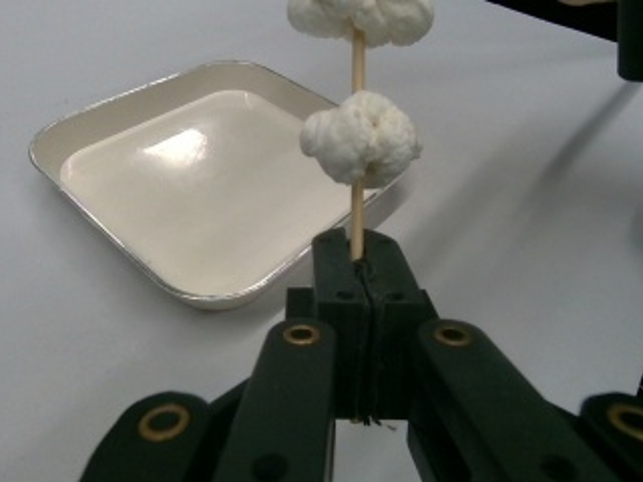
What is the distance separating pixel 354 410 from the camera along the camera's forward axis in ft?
0.27

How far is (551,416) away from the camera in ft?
0.18

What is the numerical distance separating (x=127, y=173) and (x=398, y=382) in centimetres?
19.4

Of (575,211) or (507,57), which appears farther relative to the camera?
(507,57)

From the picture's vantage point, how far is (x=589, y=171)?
10.79 inches

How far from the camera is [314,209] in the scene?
0.22 meters

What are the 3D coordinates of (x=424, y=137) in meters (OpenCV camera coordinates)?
(0.066, -0.066, 0.282)

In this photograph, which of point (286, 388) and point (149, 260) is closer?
point (286, 388)

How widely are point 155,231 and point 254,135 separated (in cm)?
9.1

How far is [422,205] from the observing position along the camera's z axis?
0.776ft

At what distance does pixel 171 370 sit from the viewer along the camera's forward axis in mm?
158

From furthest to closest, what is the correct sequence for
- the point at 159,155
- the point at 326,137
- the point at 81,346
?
1. the point at 159,155
2. the point at 81,346
3. the point at 326,137

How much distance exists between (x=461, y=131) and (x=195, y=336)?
0.22m

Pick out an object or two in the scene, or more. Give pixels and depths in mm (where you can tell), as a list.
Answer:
- white square tray [183,191]: 219 mm
- thin wooden skewer [358,207]

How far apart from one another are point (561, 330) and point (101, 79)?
1.003 feet

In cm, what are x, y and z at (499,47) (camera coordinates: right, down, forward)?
(15.8, -17.3, 39.2)

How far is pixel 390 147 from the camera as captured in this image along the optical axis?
9.0 cm

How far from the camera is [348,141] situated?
8.9 cm
